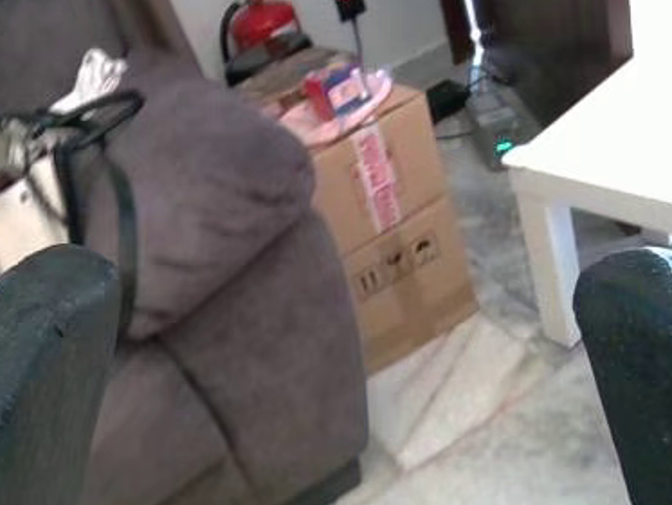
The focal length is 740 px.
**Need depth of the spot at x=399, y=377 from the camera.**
46.6in

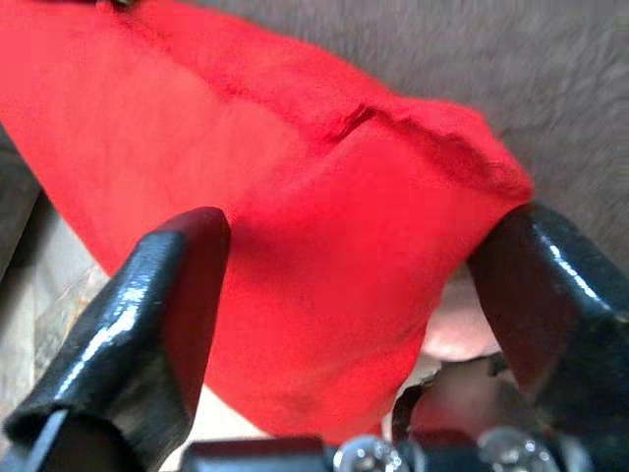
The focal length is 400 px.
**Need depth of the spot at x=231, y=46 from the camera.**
5.2in

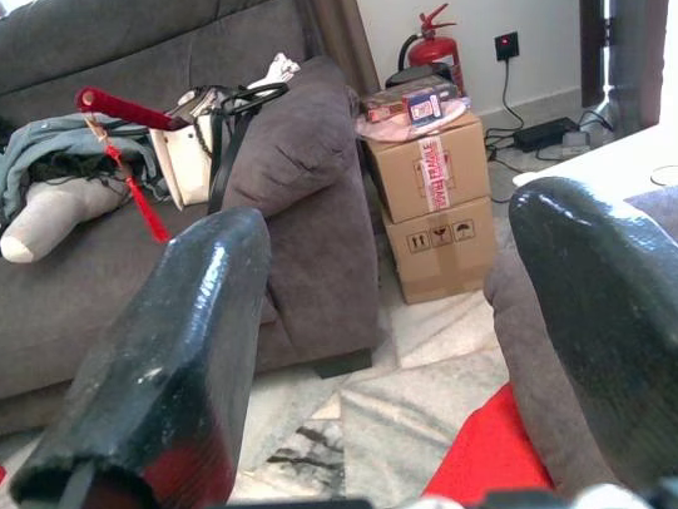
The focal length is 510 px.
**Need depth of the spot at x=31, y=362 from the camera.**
38.4in

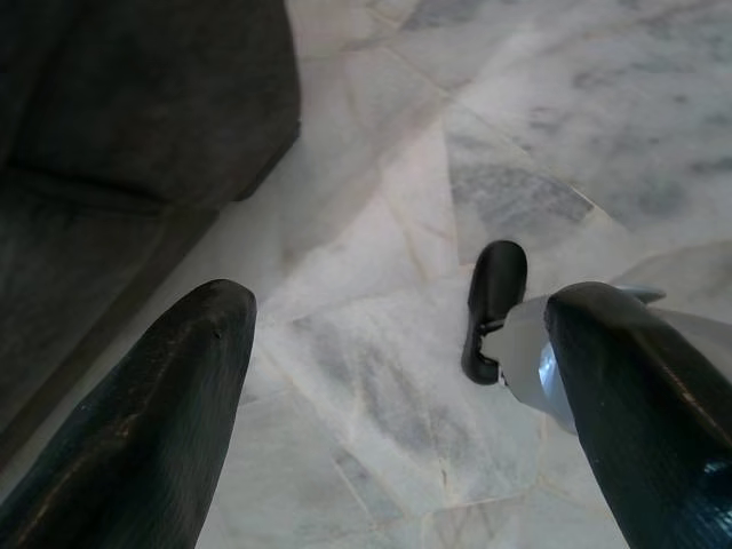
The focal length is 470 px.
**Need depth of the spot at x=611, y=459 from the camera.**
3.0in

